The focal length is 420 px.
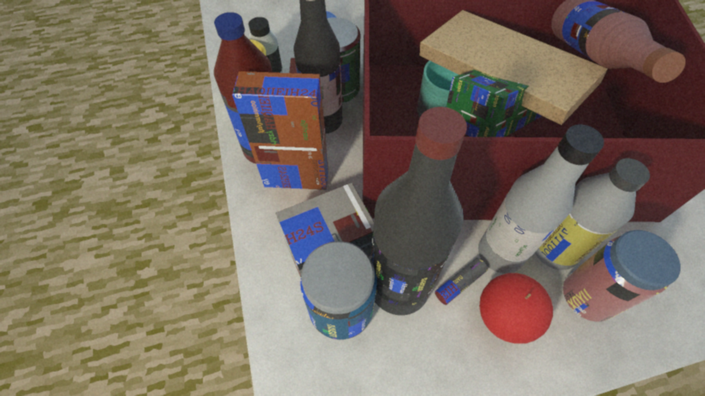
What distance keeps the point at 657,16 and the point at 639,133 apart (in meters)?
0.156

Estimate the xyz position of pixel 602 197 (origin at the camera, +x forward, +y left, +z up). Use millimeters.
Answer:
(419, -248, 0)

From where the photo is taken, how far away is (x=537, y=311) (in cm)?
43.8

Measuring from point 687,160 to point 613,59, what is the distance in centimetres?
13.6

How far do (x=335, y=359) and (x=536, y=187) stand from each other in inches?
11.21

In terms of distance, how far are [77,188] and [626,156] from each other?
1.664m

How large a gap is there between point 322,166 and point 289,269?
138 millimetres

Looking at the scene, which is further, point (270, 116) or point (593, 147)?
point (270, 116)

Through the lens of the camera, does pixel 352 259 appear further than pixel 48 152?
No

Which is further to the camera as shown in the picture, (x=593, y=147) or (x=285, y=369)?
(x=285, y=369)

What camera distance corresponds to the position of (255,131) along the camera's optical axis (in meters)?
0.493

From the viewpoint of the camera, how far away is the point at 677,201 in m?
0.521

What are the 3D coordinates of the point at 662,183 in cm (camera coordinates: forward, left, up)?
(48.7, -35.7, 1.7)

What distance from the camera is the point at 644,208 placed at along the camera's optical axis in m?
0.537

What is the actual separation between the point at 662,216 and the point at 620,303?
19.3cm

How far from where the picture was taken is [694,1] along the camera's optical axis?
80.75 inches

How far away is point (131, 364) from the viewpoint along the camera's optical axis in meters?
1.210

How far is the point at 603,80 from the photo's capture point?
0.694 m

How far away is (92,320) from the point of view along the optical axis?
127.4cm

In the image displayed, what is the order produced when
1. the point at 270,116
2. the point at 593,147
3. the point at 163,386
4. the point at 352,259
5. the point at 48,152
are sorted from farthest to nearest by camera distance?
the point at 48,152 → the point at 163,386 → the point at 270,116 → the point at 352,259 → the point at 593,147

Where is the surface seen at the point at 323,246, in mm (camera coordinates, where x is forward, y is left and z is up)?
(427, 29, -49)

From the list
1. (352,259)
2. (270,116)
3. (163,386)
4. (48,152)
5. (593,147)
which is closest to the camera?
(593,147)

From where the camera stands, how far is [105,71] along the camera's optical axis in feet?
5.975
